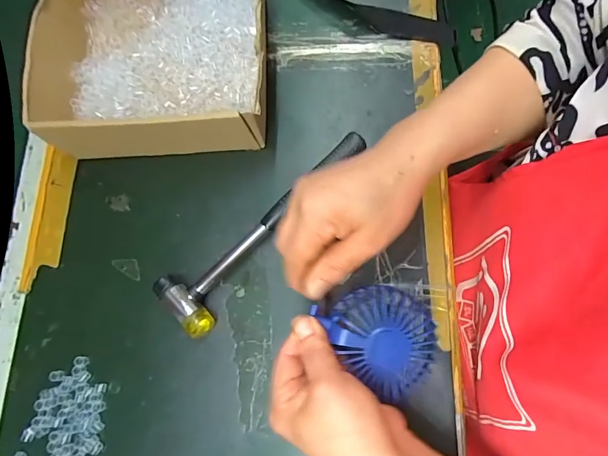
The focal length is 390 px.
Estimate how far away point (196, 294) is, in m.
0.35
